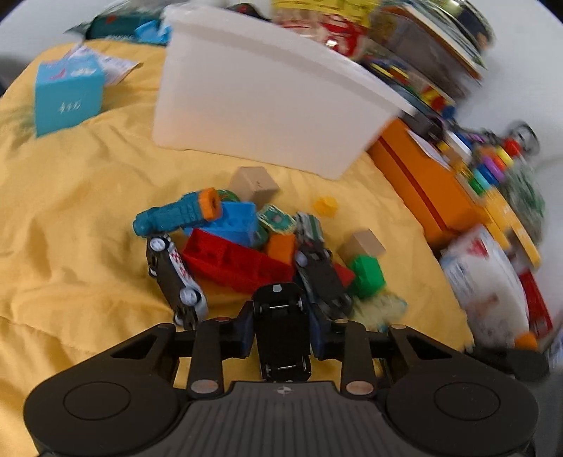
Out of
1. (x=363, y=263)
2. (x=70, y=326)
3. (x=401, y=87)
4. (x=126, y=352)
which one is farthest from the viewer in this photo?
(x=401, y=87)

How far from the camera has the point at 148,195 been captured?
18.2 centimetres

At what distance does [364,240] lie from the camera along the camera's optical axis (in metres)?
0.237

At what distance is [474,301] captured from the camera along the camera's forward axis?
0.281m

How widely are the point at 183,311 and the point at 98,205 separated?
0.103 metres

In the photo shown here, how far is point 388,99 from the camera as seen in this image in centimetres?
22.2

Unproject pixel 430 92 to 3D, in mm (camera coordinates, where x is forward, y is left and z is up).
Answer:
(476, -362, 382)

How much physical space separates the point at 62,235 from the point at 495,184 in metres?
0.533

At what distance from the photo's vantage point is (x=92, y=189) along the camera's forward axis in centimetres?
15.3

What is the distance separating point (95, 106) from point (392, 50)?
0.599 meters

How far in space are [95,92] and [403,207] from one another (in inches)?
16.58

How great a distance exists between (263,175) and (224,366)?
15.9 cm

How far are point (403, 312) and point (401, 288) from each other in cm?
4.6

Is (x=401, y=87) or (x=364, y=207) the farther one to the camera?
(x=401, y=87)

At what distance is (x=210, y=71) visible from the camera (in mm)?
176

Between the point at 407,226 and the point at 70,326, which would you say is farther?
the point at 407,226

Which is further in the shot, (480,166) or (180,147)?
(480,166)

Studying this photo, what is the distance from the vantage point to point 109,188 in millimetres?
163

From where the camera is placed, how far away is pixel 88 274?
0.413 feet

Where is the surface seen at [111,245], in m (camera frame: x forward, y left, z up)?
(0.146, 0.111, 0.004)

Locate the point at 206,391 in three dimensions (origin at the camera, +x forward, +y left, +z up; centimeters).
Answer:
(5.8, 1.9, -3.6)

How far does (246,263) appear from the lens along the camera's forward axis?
0.172 m

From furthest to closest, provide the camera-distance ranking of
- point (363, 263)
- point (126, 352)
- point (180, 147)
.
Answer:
point (180, 147) > point (363, 263) > point (126, 352)
